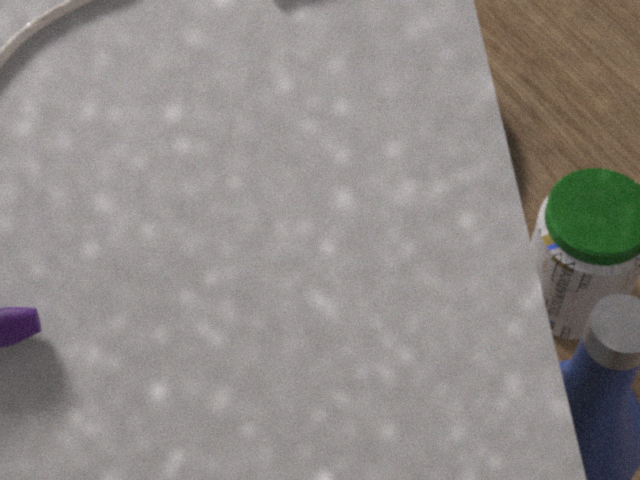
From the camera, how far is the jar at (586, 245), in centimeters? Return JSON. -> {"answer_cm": 72.5}
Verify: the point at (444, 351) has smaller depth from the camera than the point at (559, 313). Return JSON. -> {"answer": true}
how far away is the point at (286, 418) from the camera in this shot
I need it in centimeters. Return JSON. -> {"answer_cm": 26.2}
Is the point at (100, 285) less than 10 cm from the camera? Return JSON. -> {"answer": false}
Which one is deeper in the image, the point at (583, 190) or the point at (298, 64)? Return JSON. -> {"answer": "point at (583, 190)"}
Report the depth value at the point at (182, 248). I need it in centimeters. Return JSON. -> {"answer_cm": 28.8}
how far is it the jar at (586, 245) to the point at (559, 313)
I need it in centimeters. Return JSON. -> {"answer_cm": 8.2}
